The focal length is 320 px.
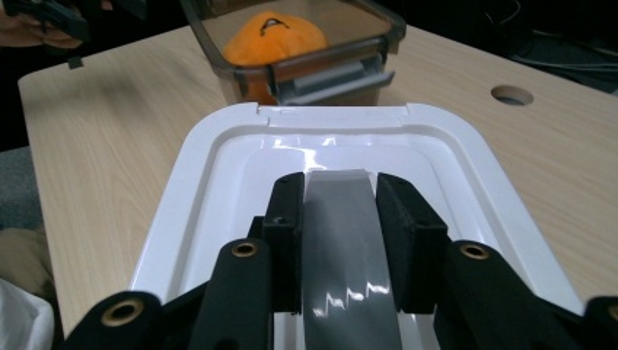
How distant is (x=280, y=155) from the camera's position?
0.173 metres

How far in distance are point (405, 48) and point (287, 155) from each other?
1.384 feet

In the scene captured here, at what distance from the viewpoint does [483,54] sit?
48.2cm

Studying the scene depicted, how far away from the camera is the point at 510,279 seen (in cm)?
6.2

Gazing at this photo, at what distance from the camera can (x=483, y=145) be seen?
0.174m

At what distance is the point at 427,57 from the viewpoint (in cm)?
48.6

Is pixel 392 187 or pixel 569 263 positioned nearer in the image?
pixel 392 187

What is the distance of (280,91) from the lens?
0.766 feet

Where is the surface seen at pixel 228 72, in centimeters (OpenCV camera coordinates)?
(-5.6, -7.3, 22.0)

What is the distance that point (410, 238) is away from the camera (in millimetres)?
74

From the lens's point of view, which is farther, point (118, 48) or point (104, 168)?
point (118, 48)

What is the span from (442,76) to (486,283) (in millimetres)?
442

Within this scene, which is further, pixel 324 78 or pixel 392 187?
pixel 324 78

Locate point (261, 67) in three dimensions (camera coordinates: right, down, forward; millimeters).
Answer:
(-32, -75, 219)

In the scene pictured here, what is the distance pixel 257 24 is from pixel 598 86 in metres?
1.988

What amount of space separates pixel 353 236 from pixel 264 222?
1.02 inches

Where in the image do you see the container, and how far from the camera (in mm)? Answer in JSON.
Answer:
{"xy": [335, 80], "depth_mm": 242}

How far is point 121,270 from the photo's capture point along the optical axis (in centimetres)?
26.1
